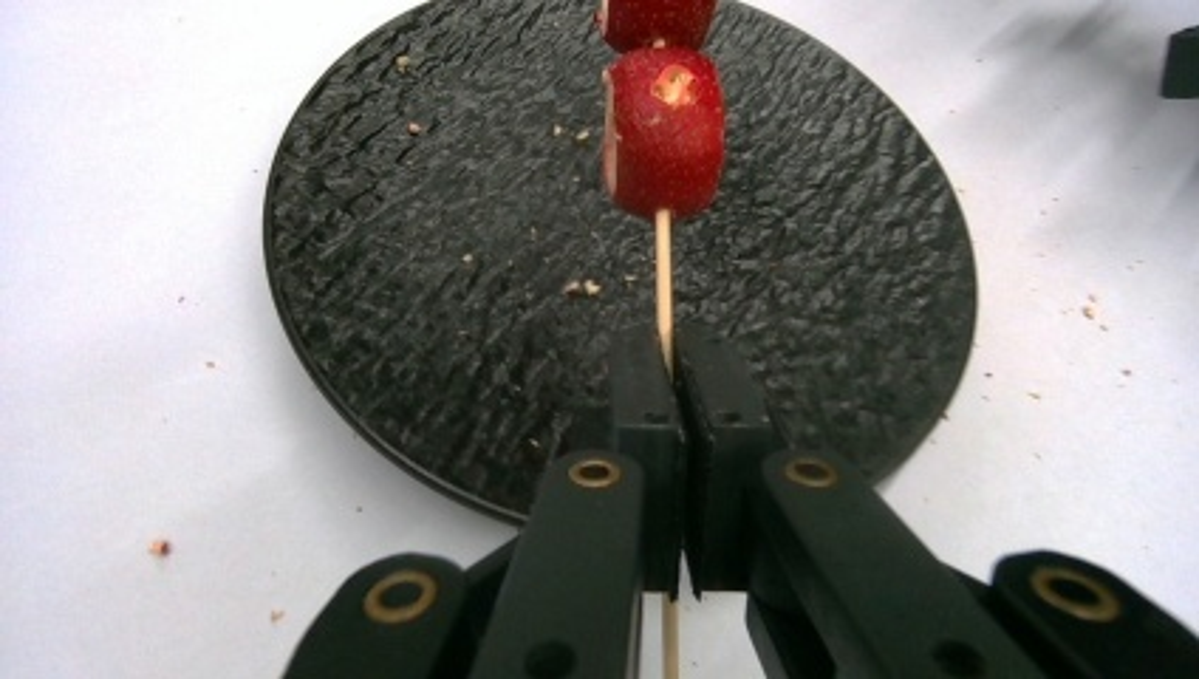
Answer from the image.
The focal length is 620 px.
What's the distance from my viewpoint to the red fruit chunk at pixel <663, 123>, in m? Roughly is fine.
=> 0.09 meters
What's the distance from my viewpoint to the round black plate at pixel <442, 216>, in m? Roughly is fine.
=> 0.18 meters
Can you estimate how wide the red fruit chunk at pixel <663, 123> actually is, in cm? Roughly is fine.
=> 2 centimeters
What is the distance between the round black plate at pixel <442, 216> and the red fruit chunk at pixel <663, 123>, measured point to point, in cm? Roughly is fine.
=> 11 centimeters
